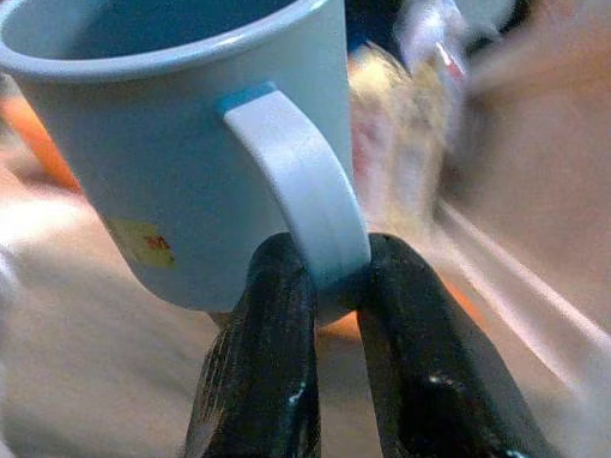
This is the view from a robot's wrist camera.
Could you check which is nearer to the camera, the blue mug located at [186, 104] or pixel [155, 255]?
blue mug located at [186, 104]
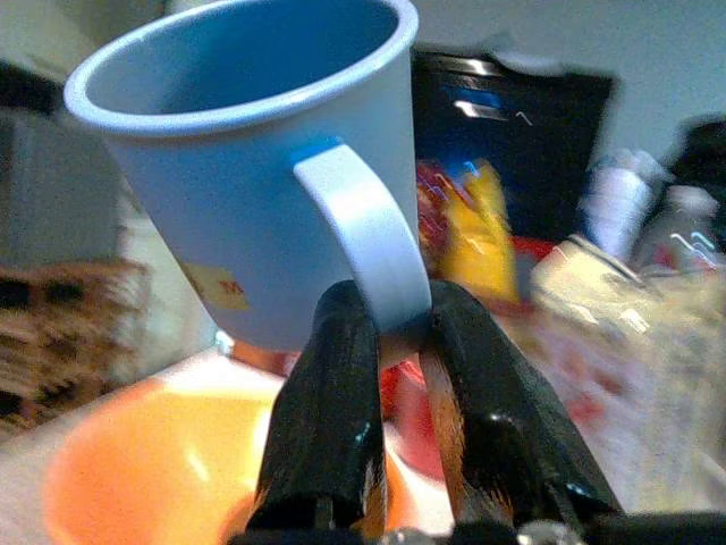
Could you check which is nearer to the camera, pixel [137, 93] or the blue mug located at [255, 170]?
blue mug located at [255, 170]
